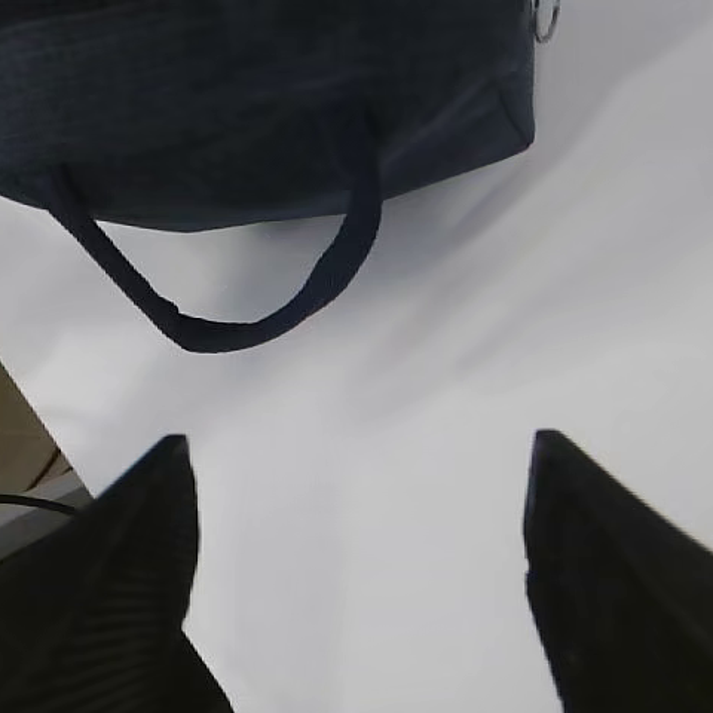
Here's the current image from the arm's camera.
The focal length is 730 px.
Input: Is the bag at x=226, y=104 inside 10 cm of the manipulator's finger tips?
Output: no
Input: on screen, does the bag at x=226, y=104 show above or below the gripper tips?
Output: above
